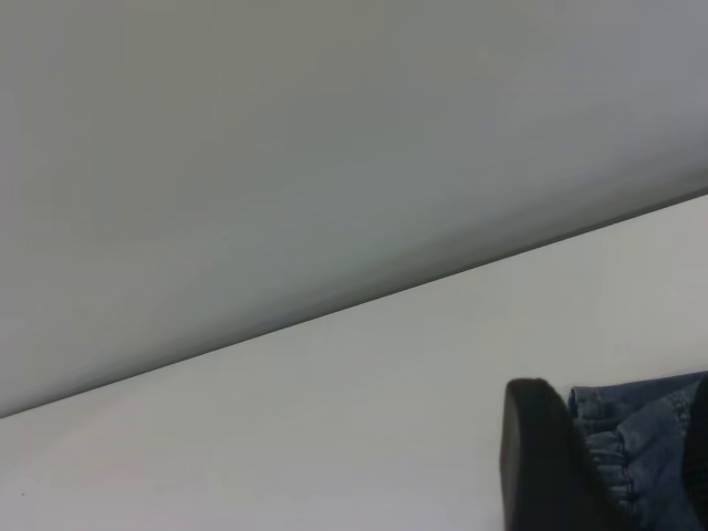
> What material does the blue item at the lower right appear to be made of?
Denim fabric
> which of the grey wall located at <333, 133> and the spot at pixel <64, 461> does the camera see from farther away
The spot at pixel <64, 461>.
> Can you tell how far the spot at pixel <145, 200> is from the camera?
43.2 cm.
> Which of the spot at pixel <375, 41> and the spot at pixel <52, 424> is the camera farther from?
The spot at pixel <52, 424>.
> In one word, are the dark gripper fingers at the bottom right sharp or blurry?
Blurry
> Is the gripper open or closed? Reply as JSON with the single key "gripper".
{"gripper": "open"}
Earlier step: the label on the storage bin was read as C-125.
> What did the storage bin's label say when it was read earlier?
C-125
